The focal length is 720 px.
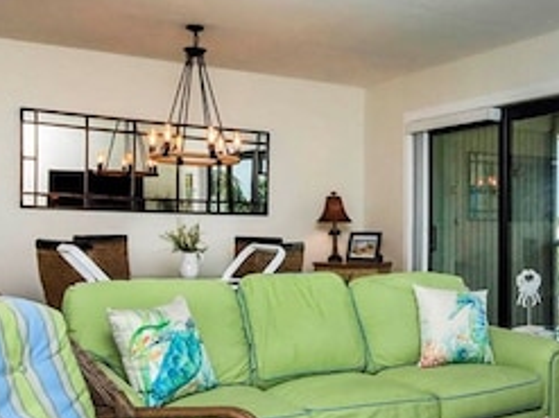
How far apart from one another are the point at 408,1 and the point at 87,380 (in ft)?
9.77

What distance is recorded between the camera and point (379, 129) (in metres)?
6.61

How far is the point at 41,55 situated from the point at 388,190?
9.61ft

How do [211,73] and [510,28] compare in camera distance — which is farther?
[211,73]

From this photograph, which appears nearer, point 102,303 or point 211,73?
point 102,303

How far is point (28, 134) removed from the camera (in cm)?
566

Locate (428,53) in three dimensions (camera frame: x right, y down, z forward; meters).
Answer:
(1.14, -1.17, 5.44)

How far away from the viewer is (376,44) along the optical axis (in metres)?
5.25

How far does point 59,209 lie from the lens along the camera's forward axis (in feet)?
18.7

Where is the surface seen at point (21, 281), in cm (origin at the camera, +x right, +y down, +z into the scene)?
(-186, 56, 559)

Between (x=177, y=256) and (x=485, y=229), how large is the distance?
2.49 metres

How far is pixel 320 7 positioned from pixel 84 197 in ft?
7.97

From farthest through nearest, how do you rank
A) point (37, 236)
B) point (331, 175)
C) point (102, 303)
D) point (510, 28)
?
1. point (331, 175)
2. point (37, 236)
3. point (510, 28)
4. point (102, 303)

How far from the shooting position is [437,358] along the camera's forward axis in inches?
130

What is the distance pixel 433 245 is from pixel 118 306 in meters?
3.67

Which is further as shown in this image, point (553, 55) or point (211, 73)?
point (211, 73)

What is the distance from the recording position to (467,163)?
5718 millimetres

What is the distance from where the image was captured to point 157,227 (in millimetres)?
5993

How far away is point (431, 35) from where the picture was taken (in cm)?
495

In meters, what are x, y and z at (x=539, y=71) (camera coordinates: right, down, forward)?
(1.79, -0.94, 4.81)

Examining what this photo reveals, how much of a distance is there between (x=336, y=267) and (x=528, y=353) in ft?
9.65

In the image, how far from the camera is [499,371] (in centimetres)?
315

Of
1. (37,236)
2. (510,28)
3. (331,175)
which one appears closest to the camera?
(510,28)
